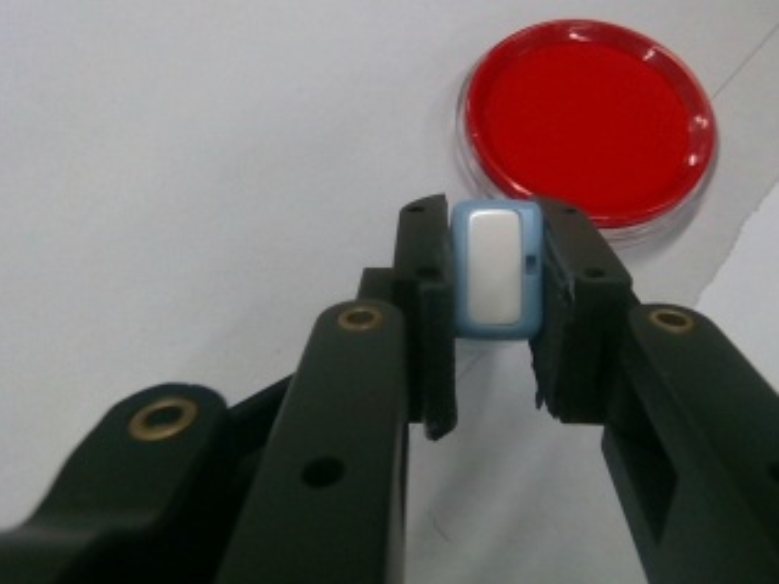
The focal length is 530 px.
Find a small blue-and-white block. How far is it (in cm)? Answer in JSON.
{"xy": [495, 268], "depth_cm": 10.3}
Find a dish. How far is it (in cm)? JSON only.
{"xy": [590, 118], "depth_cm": 16.1}
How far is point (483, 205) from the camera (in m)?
0.104
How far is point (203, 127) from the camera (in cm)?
17.0
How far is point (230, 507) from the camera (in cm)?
6.3
